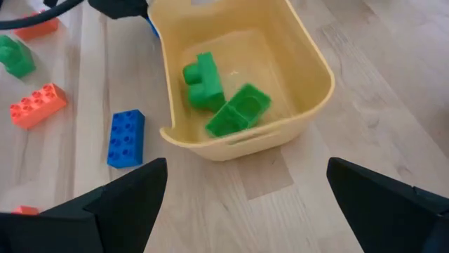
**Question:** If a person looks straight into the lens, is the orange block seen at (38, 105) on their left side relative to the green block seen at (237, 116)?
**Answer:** No

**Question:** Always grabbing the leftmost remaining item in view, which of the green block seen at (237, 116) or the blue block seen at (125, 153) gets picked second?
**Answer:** The green block

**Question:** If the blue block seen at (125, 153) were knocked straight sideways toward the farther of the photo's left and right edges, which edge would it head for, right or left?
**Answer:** Right

